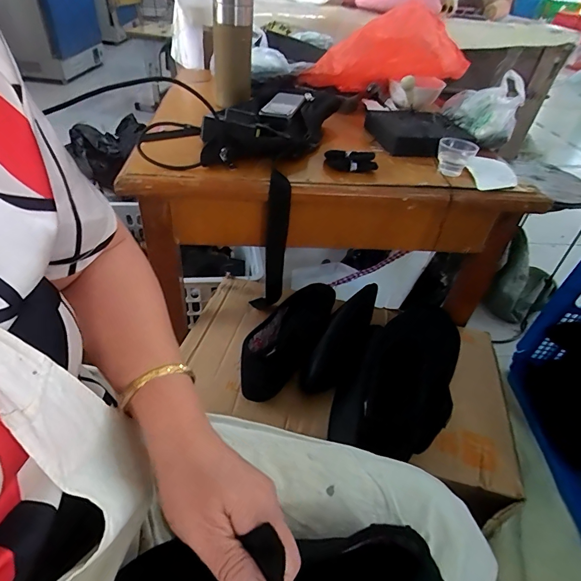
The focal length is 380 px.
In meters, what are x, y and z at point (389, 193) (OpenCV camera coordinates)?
(0.141, -0.139, 0.548)

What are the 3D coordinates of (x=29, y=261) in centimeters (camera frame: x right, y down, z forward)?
(-12.0, -1.3, 17.6)

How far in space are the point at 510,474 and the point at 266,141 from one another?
1.934 feet

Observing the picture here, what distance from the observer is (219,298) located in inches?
30.10

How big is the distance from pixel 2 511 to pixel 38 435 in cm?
6.6

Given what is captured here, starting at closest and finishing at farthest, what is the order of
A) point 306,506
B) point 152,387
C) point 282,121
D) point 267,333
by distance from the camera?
point 152,387 → point 306,506 → point 282,121 → point 267,333

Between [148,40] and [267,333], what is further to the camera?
[148,40]

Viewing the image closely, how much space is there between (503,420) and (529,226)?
114.7cm

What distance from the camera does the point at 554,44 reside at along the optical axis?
1.075 metres

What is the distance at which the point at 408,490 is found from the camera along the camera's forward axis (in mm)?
356

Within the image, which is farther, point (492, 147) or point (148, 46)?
point (148, 46)

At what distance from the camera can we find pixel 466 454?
1.798 feet

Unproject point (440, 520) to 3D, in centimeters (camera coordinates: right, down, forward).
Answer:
(13.3, 20.4, 33.8)

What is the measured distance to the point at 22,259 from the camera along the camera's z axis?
17.3cm

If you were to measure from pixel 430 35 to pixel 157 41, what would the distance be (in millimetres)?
1933

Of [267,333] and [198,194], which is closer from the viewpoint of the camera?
[198,194]

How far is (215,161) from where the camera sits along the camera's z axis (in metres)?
0.534

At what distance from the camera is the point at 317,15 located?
95.0 cm

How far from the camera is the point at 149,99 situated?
2.270 m

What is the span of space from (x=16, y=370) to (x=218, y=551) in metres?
0.156

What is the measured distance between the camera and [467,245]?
2.060 feet

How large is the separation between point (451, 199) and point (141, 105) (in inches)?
88.68

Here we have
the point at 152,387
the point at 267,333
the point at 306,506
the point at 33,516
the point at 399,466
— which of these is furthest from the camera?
the point at 267,333
